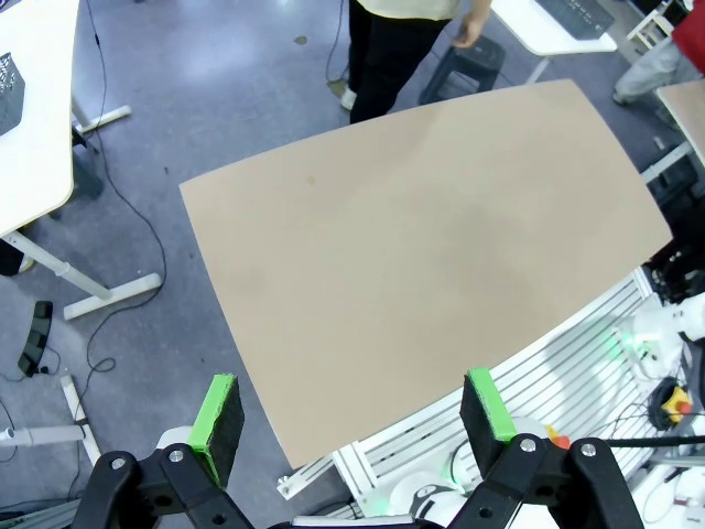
How far does point (35, 479) lie from the point of view of this shot? Roughly is fine.
About 1.2 m from the camera.
I'd like to know which is nearer the camera: point (212, 374) or point (269, 103).
Pretty sure it's point (212, 374).
farther from camera: point (80, 375) or point (508, 334)?
Point (80, 375) is the more distant one.
What distance separates point (324, 214) from the camera? Roughly is fine.
0.8 m.
Estimate the camera's range to point (224, 55). Roughly is fine.
Somewhere near 2.0 m.
